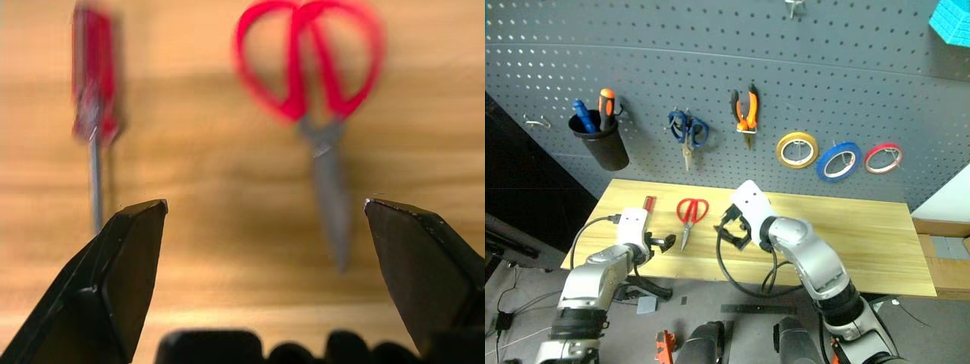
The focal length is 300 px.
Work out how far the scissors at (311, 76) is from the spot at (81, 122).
About 0.132 m

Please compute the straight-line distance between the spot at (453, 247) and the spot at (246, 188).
About 0.103 m

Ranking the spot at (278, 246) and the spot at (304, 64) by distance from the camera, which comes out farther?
The spot at (304, 64)

